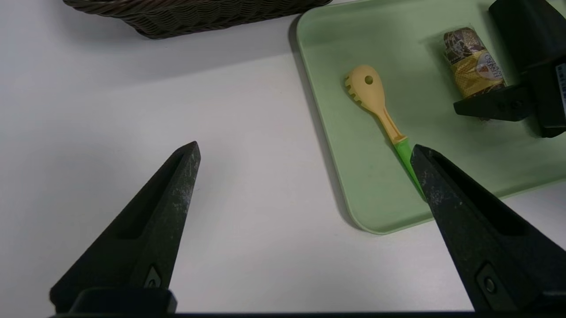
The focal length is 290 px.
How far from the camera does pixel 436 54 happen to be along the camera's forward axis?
348 mm

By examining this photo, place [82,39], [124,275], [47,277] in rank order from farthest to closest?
[82,39] → [47,277] → [124,275]

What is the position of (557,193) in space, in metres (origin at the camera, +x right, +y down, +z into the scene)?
(0.317, 0.038, 0.325)

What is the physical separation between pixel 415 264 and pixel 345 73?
0.224m

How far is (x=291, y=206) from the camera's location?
0.300 meters

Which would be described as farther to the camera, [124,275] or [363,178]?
[363,178]

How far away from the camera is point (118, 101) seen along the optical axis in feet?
1.004

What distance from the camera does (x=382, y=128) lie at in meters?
0.323

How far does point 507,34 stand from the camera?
0.347 m

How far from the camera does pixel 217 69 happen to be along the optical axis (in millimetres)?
323

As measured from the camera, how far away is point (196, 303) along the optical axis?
0.274 m

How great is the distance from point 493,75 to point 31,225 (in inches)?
19.85

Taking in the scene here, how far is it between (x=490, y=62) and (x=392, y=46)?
10.6 centimetres

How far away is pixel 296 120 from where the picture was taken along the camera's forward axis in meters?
0.319

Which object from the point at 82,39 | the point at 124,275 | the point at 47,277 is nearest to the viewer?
the point at 124,275

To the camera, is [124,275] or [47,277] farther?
[47,277]

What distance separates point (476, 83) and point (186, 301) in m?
0.385

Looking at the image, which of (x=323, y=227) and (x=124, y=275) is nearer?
(x=124, y=275)

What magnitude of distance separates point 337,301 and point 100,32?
39.1 centimetres

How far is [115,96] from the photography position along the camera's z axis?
307 millimetres

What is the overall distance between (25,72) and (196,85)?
0.595 feet

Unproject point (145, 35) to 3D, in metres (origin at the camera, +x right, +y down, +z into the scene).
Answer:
(-0.149, -0.136, 0.306)

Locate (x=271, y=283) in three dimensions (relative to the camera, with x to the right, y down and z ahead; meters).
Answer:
(-0.011, 0.122, 0.283)
